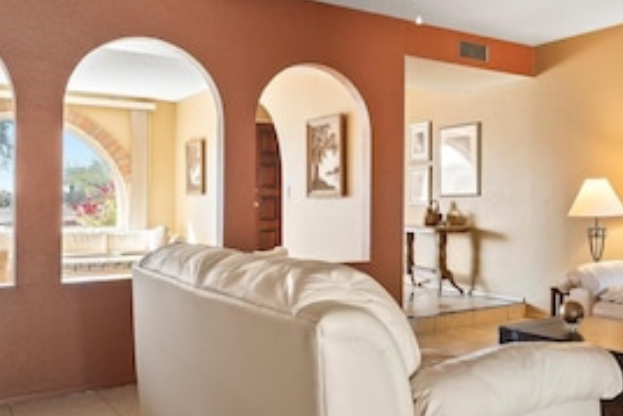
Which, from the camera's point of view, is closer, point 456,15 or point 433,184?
point 456,15

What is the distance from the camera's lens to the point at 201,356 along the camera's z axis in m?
2.09

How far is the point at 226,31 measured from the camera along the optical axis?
456 centimetres

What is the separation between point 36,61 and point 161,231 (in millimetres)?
4858

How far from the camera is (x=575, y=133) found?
5481mm

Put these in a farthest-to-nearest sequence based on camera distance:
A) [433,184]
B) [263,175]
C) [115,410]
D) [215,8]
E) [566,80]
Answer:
[263,175] > [433,184] > [566,80] > [215,8] > [115,410]

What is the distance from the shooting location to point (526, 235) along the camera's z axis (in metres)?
6.05

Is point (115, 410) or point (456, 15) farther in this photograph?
point (456, 15)

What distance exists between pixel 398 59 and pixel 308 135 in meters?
1.69

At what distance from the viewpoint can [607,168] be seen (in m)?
5.17

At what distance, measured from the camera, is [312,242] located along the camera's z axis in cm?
658

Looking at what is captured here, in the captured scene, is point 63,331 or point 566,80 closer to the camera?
point 63,331

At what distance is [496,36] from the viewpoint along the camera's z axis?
18.6ft

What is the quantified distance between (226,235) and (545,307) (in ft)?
10.3

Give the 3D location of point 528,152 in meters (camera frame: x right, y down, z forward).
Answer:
(2.19, -0.56, 6.03)

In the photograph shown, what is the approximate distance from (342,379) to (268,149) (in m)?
7.45

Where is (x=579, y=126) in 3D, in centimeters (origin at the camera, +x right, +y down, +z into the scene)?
(247, -75, 543)

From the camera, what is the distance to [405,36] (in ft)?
17.2

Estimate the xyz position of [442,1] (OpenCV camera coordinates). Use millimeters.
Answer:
(1018, -1575, 4684)

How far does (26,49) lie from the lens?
404 cm

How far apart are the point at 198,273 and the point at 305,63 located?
2.96 m

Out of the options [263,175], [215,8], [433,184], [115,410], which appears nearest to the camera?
[115,410]

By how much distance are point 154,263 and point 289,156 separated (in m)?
4.52
